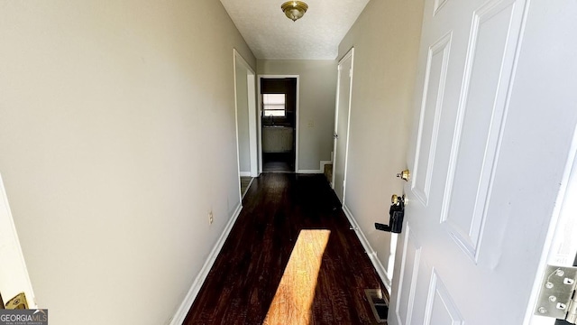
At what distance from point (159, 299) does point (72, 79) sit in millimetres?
1125

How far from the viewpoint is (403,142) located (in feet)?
5.23

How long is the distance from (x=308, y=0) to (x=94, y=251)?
94.7 inches

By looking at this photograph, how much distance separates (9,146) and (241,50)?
294 cm

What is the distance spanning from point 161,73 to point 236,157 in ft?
5.81

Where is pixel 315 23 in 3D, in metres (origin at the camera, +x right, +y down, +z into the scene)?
(0.32, -1.60, 2.77)

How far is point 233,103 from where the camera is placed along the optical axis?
2.78 meters

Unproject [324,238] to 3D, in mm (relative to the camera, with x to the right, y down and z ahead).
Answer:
(376, 805, 2535)

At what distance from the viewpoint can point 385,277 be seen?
6.00 ft

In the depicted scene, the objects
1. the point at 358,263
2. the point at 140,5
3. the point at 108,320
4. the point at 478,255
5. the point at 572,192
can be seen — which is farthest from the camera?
the point at 358,263

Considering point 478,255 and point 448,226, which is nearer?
point 478,255

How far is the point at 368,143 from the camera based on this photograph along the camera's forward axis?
2293 millimetres

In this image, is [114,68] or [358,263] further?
[358,263]

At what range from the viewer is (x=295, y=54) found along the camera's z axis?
4.21 meters

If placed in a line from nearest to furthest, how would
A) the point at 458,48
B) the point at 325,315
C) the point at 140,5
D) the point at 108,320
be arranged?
the point at 458,48
the point at 108,320
the point at 140,5
the point at 325,315

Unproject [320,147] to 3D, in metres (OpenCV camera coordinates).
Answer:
(0.67, -0.31, 5.01)

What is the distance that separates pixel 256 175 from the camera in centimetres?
482

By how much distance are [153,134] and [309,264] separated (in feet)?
5.27

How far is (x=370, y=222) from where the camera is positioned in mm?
2189

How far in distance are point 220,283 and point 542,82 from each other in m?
2.03

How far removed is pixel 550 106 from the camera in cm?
42

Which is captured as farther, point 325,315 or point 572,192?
point 325,315

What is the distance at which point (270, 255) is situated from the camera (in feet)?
7.30
